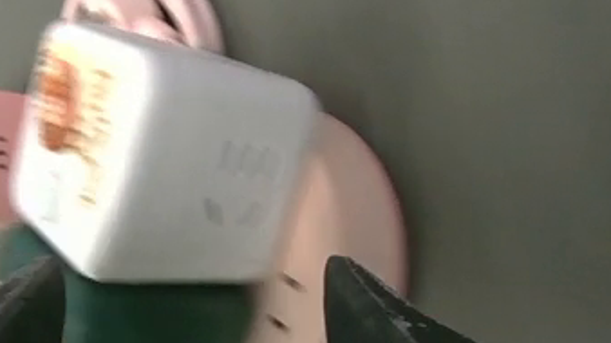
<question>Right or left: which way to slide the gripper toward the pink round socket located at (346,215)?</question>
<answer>right</answer>
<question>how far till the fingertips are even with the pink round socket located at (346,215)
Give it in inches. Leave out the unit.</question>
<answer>1.2</answer>
